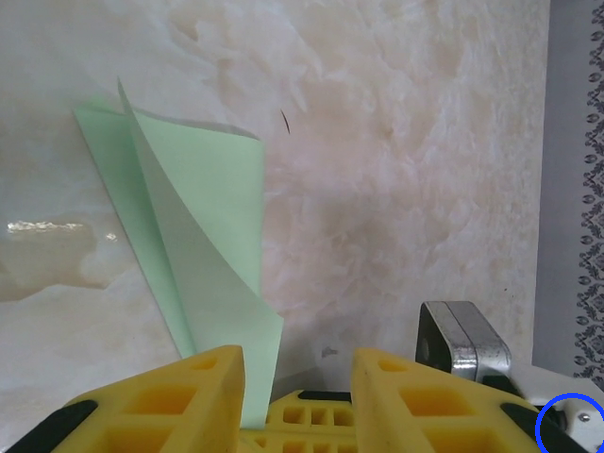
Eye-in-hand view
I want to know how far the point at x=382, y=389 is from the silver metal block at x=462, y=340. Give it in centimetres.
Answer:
7.2 centimeters
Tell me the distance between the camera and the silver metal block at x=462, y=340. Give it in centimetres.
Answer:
12.7 centimeters
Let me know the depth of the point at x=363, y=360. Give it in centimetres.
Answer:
8.1 centimeters
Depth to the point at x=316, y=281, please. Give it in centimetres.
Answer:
21.8 centimeters
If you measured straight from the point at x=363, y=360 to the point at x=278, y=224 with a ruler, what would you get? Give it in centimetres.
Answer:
12.2 centimeters
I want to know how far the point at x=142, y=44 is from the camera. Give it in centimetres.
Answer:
14.5 centimeters
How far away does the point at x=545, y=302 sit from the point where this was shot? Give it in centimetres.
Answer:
55.0 centimeters
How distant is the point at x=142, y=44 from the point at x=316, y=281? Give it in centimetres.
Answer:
14.6 centimeters
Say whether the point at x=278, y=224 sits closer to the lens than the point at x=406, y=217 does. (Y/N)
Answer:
Y
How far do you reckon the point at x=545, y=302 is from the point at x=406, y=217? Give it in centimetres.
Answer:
41.2 centimeters
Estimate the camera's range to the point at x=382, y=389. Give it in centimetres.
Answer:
6.9 centimeters
